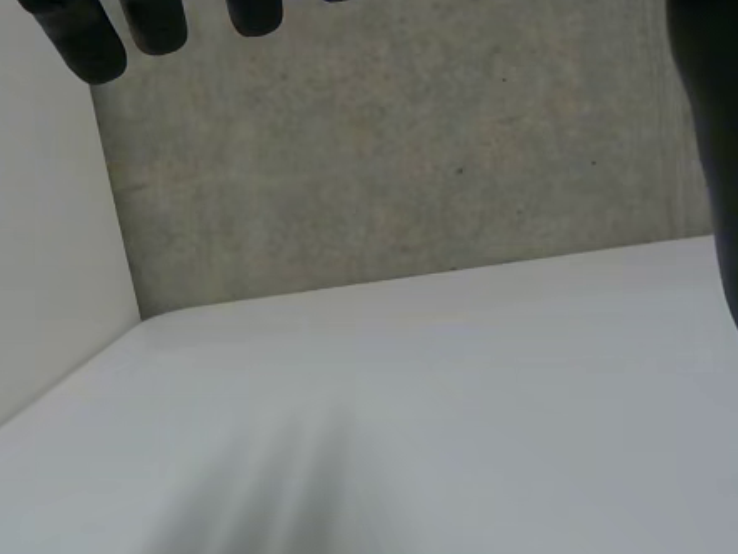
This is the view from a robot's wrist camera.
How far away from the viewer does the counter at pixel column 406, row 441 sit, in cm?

32.6 centimetres.

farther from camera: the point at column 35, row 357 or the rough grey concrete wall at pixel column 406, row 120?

The rough grey concrete wall at pixel column 406, row 120, I'd say.

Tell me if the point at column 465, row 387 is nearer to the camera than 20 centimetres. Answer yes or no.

No

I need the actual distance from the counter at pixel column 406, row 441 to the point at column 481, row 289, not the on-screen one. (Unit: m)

Somewhere around 0.279 metres.

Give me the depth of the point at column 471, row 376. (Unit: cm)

Looks like 39.2 centimetres.

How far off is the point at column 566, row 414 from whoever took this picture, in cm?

It's about 32.6 centimetres away.

